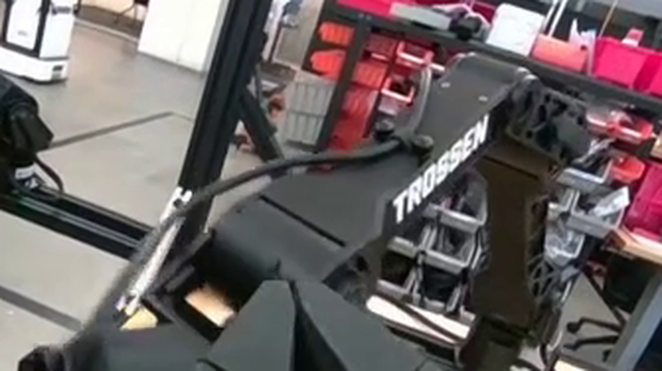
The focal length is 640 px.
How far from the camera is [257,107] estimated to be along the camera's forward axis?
654 mm

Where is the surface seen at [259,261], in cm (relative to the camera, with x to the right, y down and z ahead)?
(-3.3, 3.4, 28.7)

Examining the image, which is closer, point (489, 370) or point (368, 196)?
point (368, 196)

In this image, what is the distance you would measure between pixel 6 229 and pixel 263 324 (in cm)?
253.5

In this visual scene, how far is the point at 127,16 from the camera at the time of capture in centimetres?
467.8

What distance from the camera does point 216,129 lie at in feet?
2.137

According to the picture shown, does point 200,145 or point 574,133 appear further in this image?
point 200,145

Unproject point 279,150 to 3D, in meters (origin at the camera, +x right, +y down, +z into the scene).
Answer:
(-0.055, -0.036, 0.664)

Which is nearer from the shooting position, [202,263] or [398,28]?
[202,263]

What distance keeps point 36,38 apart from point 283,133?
6.770ft

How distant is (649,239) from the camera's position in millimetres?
2204

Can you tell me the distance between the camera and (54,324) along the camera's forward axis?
1.854 m

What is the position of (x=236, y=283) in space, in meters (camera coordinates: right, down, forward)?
(-0.044, 0.045, 0.293)

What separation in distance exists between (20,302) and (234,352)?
6.872 feet

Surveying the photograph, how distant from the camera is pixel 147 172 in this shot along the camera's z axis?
3.231 meters

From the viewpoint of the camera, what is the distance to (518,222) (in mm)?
567

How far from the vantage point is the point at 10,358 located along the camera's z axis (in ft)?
5.378

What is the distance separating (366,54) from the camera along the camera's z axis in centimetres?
242.3

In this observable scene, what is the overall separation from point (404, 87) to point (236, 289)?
2.034m

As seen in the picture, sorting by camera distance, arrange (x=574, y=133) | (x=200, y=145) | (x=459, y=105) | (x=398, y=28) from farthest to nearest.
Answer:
(x=398, y=28) → (x=200, y=145) → (x=574, y=133) → (x=459, y=105)

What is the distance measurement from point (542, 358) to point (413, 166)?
44.5cm

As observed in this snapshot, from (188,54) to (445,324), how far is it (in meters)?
4.248

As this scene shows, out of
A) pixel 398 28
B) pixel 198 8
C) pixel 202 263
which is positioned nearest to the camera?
pixel 202 263
